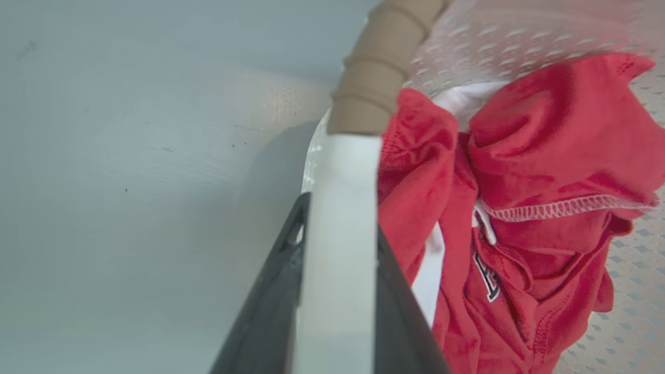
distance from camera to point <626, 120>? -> 14.9 centimetres
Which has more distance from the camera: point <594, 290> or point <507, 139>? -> point <594, 290>
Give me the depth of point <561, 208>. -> 15.9 centimetres
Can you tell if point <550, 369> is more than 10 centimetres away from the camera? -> yes
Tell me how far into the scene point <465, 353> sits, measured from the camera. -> 18.6 centimetres
